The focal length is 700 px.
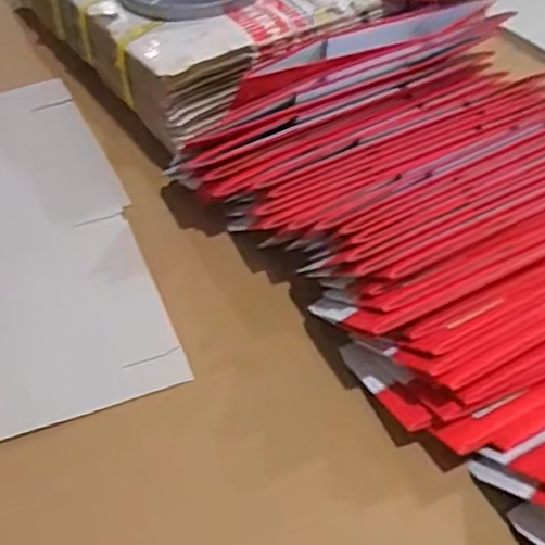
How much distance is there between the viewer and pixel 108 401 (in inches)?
21.42

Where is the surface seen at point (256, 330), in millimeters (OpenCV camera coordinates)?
(-14, 50, 603)

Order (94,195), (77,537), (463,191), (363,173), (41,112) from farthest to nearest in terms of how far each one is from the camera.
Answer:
(41,112) → (94,195) → (363,173) → (463,191) → (77,537)

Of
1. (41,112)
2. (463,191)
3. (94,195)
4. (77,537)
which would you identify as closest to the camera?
(77,537)

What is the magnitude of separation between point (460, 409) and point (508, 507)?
2.88 inches

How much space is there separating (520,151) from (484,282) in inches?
5.26

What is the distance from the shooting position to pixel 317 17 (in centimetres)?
72.2

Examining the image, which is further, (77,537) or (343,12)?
(343,12)

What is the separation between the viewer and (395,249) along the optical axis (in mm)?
532

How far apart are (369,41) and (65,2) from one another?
367mm

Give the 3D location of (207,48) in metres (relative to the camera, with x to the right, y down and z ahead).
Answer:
(-0.063, -0.217, 0.670)

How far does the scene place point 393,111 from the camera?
2.233 feet

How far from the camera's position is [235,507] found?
19.38 inches

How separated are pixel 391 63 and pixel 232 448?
41.0 centimetres

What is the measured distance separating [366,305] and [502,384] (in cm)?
10.8

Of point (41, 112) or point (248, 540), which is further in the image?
point (41, 112)

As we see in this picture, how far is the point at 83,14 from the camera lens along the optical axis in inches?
30.02

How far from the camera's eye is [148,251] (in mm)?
678

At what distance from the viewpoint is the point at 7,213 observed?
0.692 meters

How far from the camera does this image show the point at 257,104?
25.56 inches

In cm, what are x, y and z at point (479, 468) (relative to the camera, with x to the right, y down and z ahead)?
(14.6, 13.9, 50.9)

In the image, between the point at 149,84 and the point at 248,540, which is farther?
the point at 149,84

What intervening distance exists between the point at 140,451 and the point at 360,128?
14.00 inches
